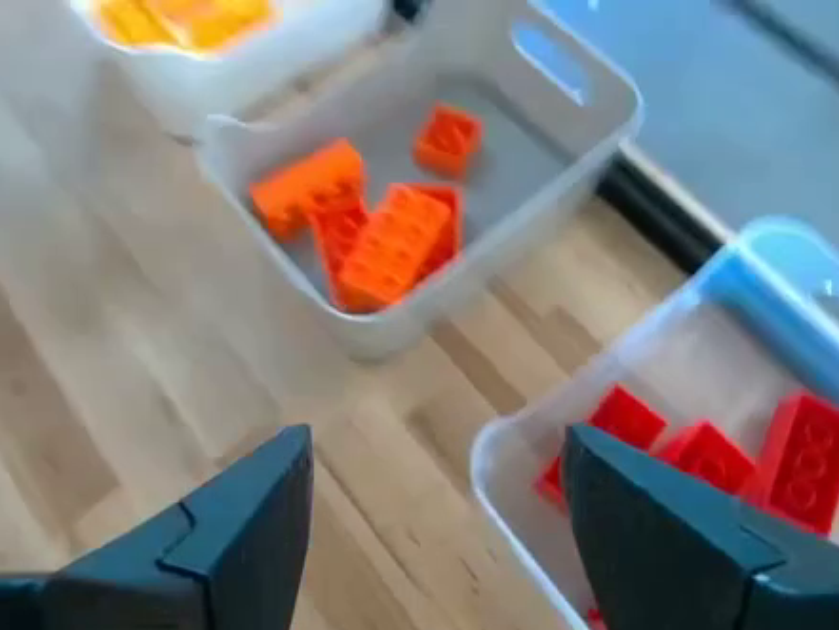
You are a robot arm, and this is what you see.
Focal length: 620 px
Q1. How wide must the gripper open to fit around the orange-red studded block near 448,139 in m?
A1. About 0.034 m

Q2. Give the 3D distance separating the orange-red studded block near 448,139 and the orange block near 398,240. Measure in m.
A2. About 0.090 m

